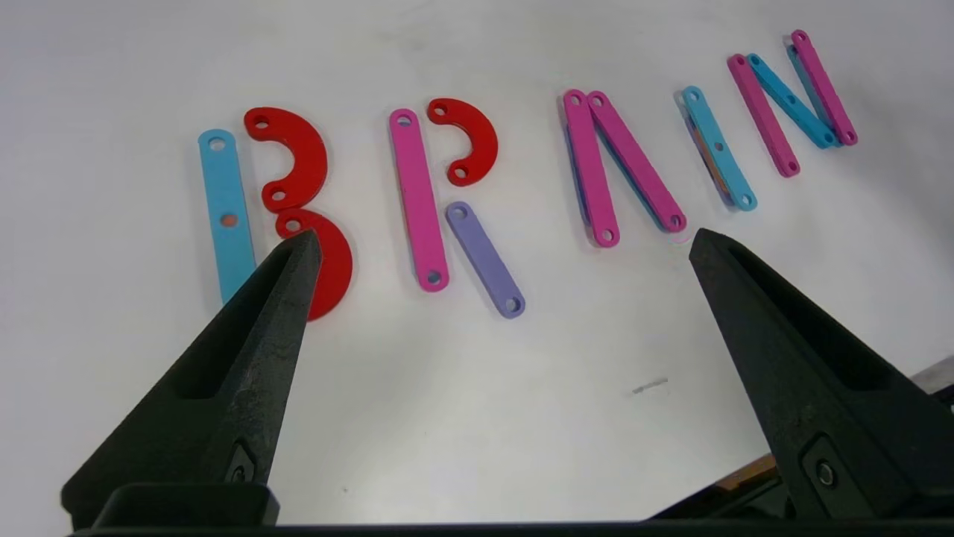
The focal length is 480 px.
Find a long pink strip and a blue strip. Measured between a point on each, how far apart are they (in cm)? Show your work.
Long pink strip: pixel (591, 172), depth ≈ 36.0 cm
Blue strip: pixel (217, 140), depth ≈ 29.5 cm
Difference in the image plane ≈ 24.7 cm
Depth difference = 36.0 - 29.5 = 6.5 cm
Distance = √(difference in the image plane² + depth difference²) = √(24.7² + 6.5²) = 25.5 cm
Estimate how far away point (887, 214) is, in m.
0.45
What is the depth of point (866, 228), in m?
0.44
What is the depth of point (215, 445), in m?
0.07
